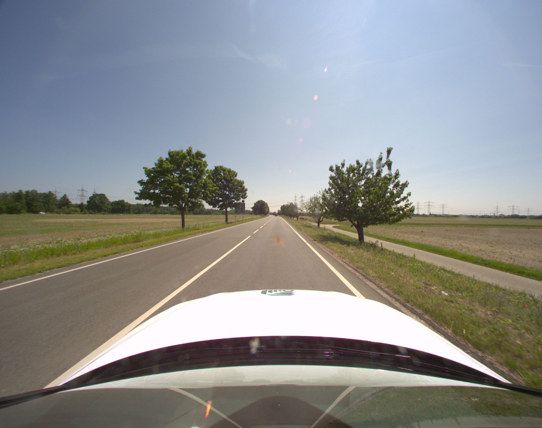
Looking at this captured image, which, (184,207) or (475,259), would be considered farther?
(184,207)

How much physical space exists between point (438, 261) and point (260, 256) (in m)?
10.6

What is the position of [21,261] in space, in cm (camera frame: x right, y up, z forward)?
(-841, -160, 672)

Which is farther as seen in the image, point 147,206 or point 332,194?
point 147,206

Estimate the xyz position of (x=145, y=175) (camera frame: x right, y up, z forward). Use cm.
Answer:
(-1250, 353, 1966)

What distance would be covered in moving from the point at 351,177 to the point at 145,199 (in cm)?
1872

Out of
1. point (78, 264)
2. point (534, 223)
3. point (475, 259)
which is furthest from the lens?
point (534, 223)

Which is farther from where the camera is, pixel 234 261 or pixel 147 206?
pixel 147 206

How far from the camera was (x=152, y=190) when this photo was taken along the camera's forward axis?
73.1 ft

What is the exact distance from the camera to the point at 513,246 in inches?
669

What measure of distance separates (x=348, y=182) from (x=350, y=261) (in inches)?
324

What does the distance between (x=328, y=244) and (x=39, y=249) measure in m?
11.8

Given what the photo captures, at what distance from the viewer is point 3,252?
257 inches

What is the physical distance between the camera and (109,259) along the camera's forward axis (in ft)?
23.0

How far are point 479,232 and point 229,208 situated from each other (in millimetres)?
40591

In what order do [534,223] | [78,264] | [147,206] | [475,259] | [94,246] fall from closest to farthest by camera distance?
[78,264], [94,246], [475,259], [147,206], [534,223]

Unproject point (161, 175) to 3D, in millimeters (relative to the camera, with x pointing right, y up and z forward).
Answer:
(-10829, 3541, 19324)

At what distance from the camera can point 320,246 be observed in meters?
9.55

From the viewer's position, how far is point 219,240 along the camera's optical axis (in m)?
11.8

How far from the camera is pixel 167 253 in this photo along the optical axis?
798 centimetres

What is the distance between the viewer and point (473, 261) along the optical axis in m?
11.5

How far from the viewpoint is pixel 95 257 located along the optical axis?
726 centimetres

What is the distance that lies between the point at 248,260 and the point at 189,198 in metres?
16.3
